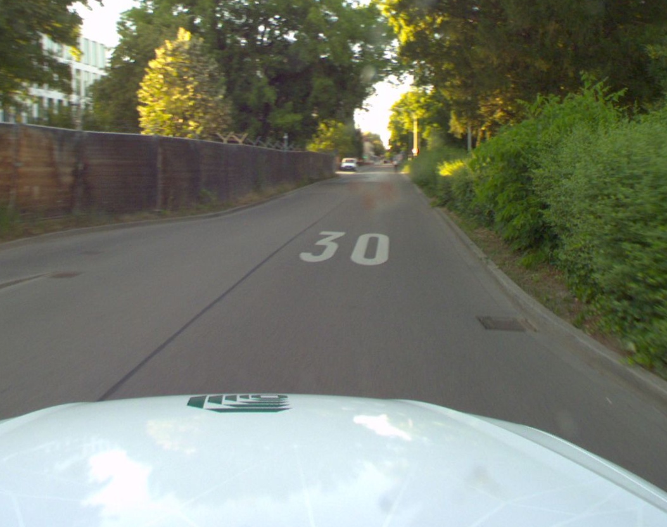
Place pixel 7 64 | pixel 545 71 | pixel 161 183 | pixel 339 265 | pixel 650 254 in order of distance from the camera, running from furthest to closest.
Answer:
pixel 161 183
pixel 545 71
pixel 7 64
pixel 339 265
pixel 650 254

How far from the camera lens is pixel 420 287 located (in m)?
8.06

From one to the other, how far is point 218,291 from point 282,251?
3.29 metres

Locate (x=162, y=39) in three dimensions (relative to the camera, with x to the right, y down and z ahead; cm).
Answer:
(-794, -1013, 2636)

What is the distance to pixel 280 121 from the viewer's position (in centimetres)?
3641

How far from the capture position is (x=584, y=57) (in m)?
15.2

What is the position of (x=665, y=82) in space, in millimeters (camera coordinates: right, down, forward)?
(5934, -3354, 12062)

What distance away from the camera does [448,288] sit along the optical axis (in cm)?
812

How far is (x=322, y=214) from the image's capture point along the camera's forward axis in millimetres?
17699

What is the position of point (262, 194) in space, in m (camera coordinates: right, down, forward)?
(-3.04, -2.79, 25.01)

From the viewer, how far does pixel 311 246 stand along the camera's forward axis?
11.2 m

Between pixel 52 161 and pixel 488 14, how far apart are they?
1139 centimetres

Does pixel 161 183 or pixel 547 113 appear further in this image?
pixel 161 183

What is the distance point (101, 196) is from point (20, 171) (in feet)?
9.80

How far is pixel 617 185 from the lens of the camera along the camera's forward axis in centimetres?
575

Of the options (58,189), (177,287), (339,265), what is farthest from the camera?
(58,189)

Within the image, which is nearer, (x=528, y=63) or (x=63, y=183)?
(x=63, y=183)

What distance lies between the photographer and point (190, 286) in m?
7.54

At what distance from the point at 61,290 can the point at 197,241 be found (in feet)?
14.8

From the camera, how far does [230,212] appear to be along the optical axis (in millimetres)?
19218

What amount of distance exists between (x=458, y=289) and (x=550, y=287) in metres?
1.01

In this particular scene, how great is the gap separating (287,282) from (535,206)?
3820 mm

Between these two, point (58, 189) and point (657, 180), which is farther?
point (58, 189)
